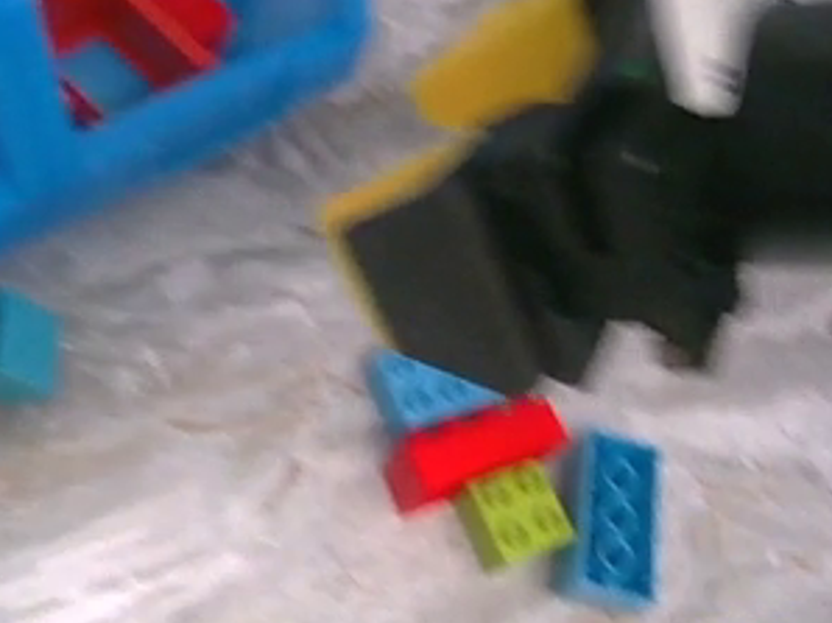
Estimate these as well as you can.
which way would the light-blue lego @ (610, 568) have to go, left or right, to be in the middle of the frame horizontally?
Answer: left
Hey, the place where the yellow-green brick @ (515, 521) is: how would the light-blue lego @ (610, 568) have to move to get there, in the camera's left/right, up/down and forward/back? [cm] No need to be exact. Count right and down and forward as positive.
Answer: [-4, -2, 0]
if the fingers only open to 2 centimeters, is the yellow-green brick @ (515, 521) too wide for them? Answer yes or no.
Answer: Yes
